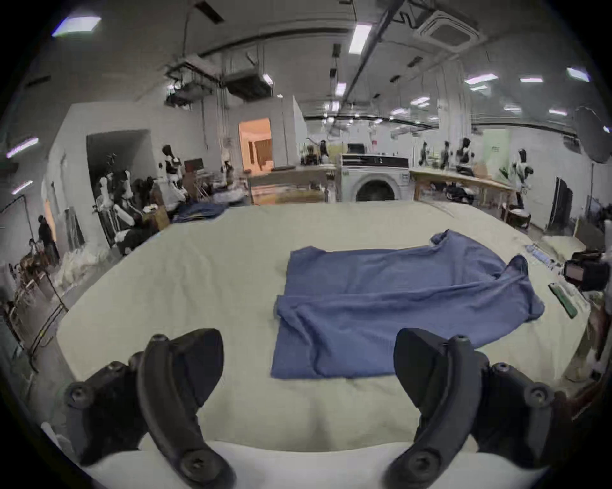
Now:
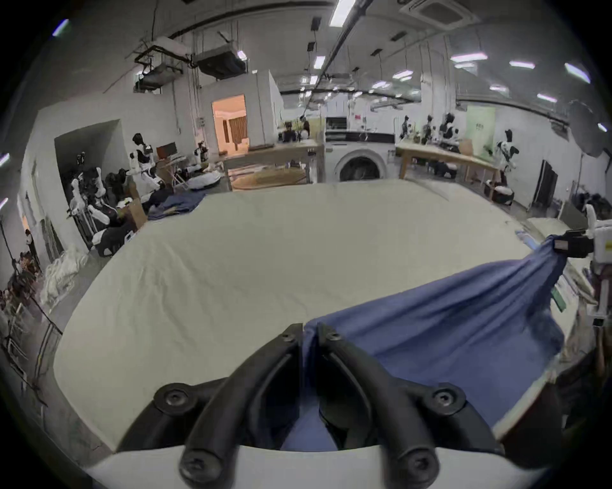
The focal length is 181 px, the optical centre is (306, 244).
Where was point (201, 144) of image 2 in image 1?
[227, 162]
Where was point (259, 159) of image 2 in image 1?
[281, 178]
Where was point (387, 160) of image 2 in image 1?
[401, 184]
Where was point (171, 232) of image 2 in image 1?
[194, 233]
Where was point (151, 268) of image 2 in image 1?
[172, 259]
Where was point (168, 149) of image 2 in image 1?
[195, 164]
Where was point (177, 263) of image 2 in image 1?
[197, 256]
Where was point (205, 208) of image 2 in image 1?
[228, 216]
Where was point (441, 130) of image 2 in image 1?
[458, 155]
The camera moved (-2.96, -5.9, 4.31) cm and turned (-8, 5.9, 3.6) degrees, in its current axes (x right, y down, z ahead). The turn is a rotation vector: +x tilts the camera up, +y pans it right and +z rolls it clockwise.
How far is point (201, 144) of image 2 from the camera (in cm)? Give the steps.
Same point in image 1: (227, 162)
Lens distortion: too large to triangulate
Depth ≈ 282.3 cm
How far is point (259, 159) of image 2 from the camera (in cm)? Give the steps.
Same point in image 1: (281, 178)
Lens distortion: too large to triangulate
Depth ≈ 132.0 cm
